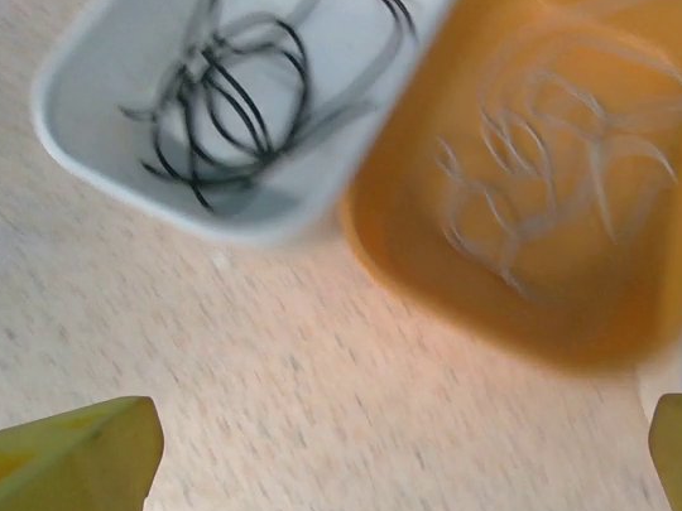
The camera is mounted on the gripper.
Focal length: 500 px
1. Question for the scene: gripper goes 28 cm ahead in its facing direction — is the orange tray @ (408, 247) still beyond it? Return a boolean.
false
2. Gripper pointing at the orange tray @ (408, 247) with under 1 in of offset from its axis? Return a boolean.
false
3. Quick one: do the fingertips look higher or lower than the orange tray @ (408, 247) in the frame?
lower
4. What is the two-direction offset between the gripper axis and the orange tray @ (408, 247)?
0.4 cm right; 5.5 cm down
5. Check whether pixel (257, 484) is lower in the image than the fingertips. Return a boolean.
true
